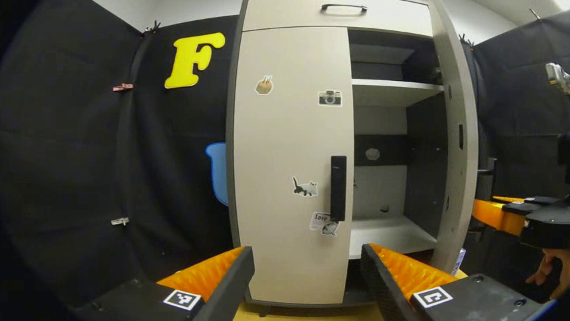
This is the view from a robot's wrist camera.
Query: Please report the distance between the lens and the point at (343,299). Measure in inches. Answer in a sentence.
Result: The range from the camera to the point at (343,299) is 18.8 inches.
Query: Tell me if the point at (411,203) is beyond 40 inches from the camera.
Result: no
Query: Looking at this photo, what's the depth of the point at (249,163) (inches)? Answer in a sentence.
Result: The point at (249,163) sits 18.1 inches from the camera.
Query: Which object lies further away from the lens, the point at (336,238) or the point at (187,165)? Answer in a sentence.
Result: Of the two, the point at (336,238) and the point at (187,165), the farther is the point at (187,165).
Query: which is deeper the point at (282,56) or the point at (141,164)
Answer in a sentence.
Result: Between the point at (282,56) and the point at (141,164), the greater distance from the camera belongs to the point at (141,164).
